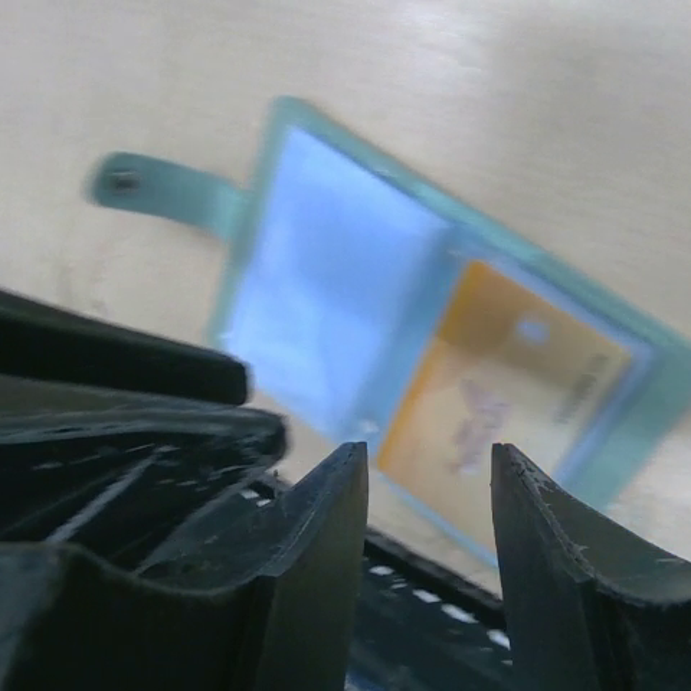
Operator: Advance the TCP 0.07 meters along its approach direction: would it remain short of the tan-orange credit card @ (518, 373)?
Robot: No
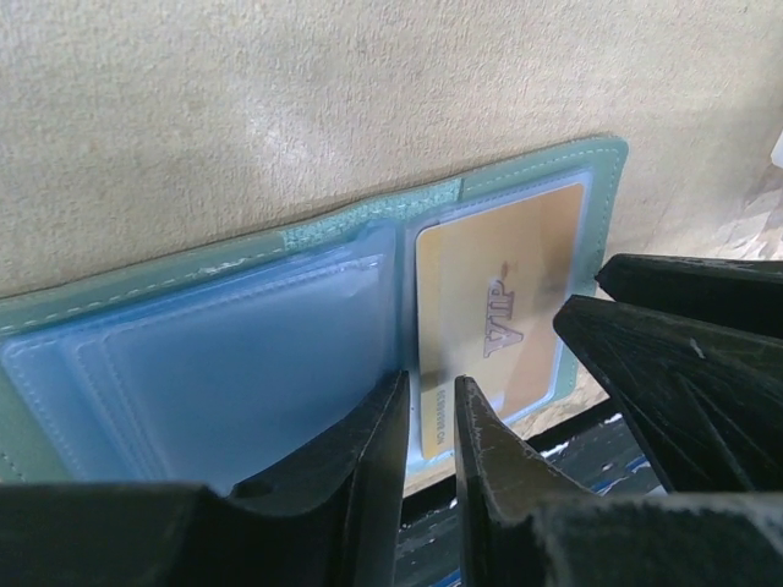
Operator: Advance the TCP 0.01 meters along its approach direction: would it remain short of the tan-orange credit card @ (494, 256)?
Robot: Yes
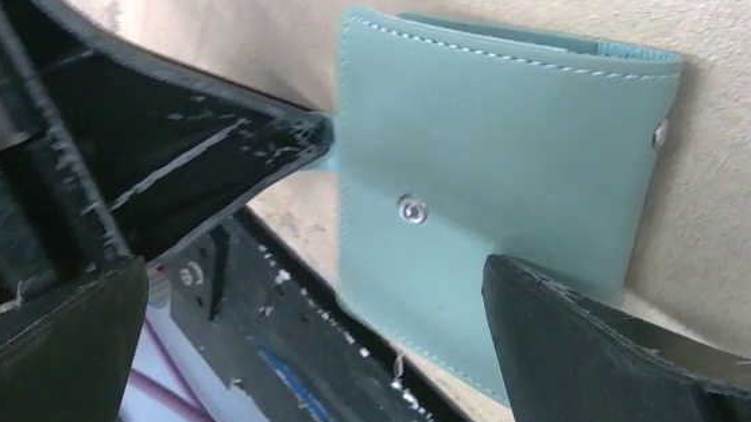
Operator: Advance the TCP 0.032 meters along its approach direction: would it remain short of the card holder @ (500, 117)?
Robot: No
